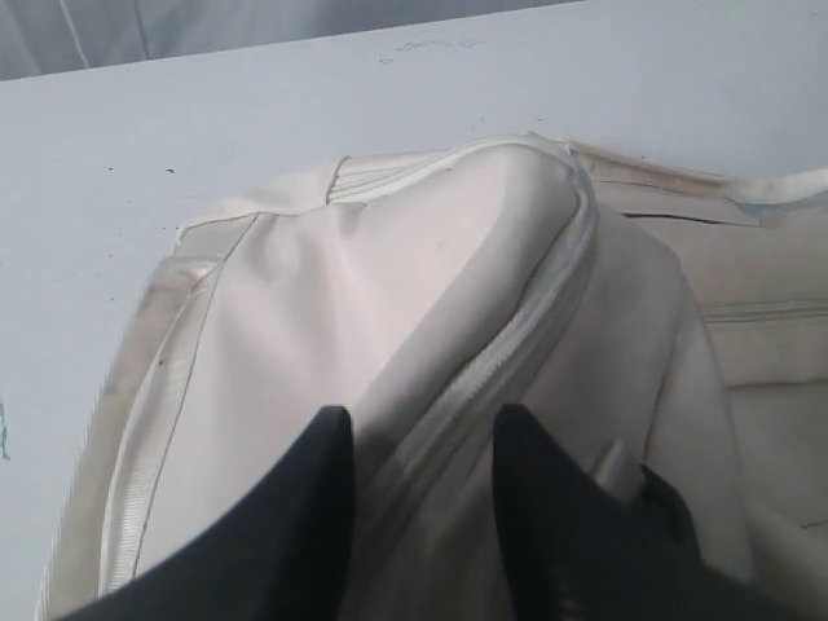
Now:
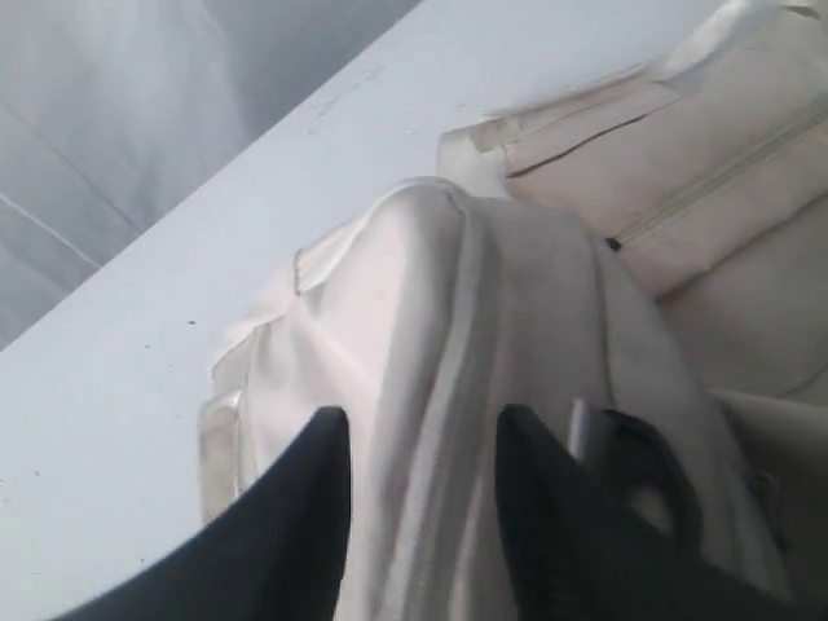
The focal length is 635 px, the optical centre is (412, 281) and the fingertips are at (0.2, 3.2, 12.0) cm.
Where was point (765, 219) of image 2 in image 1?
[784, 371]
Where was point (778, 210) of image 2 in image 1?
[797, 370]
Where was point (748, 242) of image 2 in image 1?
[758, 384]
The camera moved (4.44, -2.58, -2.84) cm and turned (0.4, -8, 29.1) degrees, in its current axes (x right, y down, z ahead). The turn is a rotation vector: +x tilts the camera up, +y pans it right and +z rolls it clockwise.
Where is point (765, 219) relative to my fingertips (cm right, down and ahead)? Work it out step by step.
Match in image 1: (784, 371)
Lens distortion: small
Without the rotation = (784, 371) rotated by (-0.4, 8, -29.1) degrees = (909, 149)
Disparity in x = 909 - 765 = 144 px
Pixels from centre = 909 - 412 = 497 px
Depth = (focal length * move right - pixels from centre * move ahead) / disparity = (635 * 4.44 - 497 * (-2.84)) / 144 = (2819.4 - (-1411.48)) / 144 = 4230.88 / 144 = 29.4 cm
Right of the camera ≈ 16.1 cm
Down from the camera ≈ -2.9 cm
Offset = (right, down, depth) - fingertips = (16.1, -2.9, 29.4) - (0.2, 3.2, 12.0) = (15.9, -6.1, 17.4) cm
Between the fingers? no
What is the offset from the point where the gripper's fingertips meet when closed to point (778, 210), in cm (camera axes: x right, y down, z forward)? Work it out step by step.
Match in image 1: (797, 370)
Lens distortion: small
Without the rotation = (797, 370) rotated by (-0.4, 8, -29.1) degrees = (922, 141)
Disparity in x = 922 - 778 = 144 px
Pixels from centre = 922 - 412 = 510 px
Depth = (focal length * move right - pixels from centre * move ahead) / disparity = (635 * 4.44 - 510 * (-2.84)) / 144 = (2819.4 - (-1448.4)) / 144 = 4267.8 / 144 = 29.6 cm
Right of the camera ≈ 16.8 cm
Down from the camera ≈ -3.3 cm
Offset = (right, down, depth) - fingertips = (16.8, -3.3, 29.6) - (0.2, 3.2, 12.0) = (16.6, -6.5, 17.6) cm
Between the fingers? no
